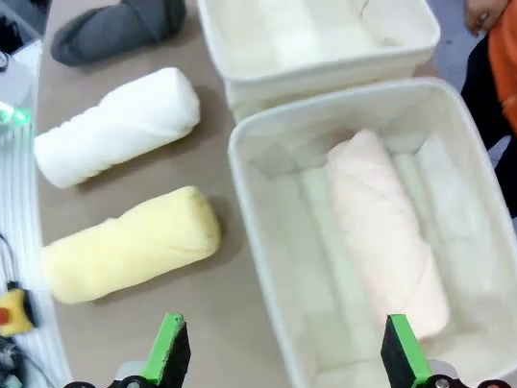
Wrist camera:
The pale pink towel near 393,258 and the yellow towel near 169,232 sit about 0.219 m from each other.
